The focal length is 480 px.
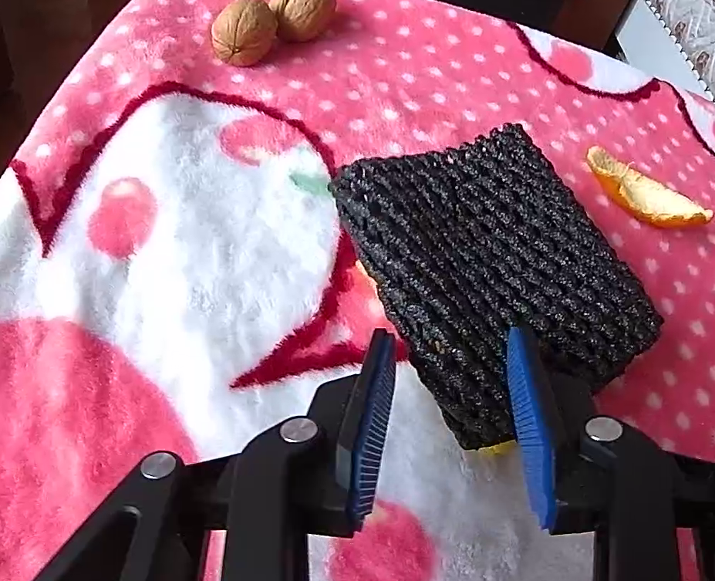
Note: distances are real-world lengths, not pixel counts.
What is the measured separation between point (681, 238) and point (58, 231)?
27.3 cm

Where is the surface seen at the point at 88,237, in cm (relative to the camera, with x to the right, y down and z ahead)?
(-9.8, -1.5, 15.1)

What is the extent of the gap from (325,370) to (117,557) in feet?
0.300

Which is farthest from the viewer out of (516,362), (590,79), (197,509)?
(590,79)

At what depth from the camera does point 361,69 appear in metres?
0.219

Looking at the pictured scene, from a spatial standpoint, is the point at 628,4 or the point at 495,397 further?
the point at 628,4

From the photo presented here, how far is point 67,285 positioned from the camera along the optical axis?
0.141 metres

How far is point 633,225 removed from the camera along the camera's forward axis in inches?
7.58

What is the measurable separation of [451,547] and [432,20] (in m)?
0.257

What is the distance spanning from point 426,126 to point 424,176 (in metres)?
0.067

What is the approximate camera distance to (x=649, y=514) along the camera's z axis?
0.055 m

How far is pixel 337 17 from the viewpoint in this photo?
235 millimetres

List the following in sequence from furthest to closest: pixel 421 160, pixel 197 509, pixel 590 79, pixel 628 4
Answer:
pixel 628 4
pixel 590 79
pixel 421 160
pixel 197 509

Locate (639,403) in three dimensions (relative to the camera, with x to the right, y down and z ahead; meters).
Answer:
(0.100, 0.046, 0.149)

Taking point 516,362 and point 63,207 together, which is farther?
point 63,207

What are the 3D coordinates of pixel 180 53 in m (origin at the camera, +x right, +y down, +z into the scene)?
(-0.091, -0.108, 0.198)

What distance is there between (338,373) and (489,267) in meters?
0.056

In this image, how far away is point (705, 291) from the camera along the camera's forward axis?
17.9cm

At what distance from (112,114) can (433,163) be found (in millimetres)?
138

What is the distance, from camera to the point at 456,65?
0.232 metres

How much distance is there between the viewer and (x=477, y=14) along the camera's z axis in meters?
0.243

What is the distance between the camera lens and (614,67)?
0.800ft
